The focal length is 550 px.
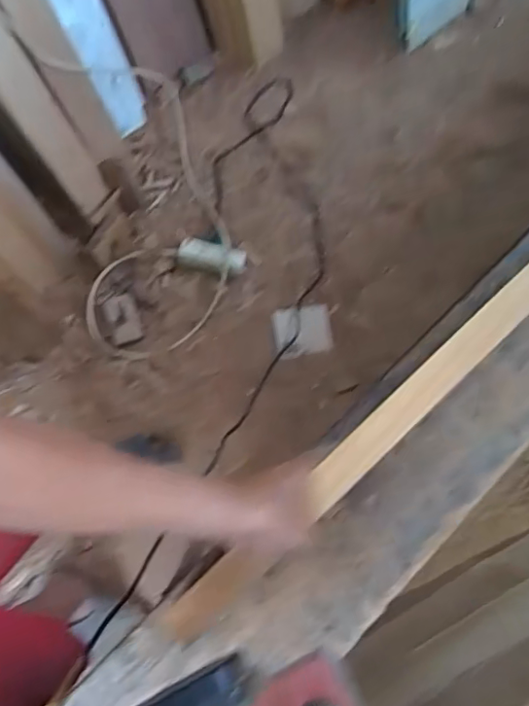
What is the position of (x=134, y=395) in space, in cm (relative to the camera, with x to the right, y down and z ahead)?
(-30.9, 10.1, 130.5)

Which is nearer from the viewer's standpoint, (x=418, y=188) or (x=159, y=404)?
(x=159, y=404)

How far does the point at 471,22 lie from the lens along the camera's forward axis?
158.5cm

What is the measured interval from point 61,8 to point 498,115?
115.3cm

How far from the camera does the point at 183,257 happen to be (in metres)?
1.345

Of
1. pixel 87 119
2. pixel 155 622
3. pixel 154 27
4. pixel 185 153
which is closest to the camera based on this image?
pixel 155 622

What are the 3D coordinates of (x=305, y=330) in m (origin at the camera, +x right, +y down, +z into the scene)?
(0.102, -0.056, 1.348)

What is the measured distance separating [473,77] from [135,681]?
1649 mm

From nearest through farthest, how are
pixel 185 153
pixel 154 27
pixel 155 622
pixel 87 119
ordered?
1. pixel 155 622
2. pixel 87 119
3. pixel 185 153
4. pixel 154 27

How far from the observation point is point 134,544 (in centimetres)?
119.3

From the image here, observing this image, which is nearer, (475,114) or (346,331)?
(346,331)

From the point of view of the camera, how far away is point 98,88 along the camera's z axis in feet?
4.268

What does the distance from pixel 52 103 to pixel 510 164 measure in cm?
119.1

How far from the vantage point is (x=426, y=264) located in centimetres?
141.1

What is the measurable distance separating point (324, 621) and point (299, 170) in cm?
114.1

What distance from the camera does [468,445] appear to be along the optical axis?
668 mm

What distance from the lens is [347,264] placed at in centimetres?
140.7

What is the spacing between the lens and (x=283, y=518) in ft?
1.555

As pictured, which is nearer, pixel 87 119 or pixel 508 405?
pixel 508 405

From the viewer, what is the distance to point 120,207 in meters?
1.359

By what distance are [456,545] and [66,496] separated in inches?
35.30

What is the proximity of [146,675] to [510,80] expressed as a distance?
5.738 ft

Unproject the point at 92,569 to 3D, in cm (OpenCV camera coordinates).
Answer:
(-36.7, 46.3, 117.2)
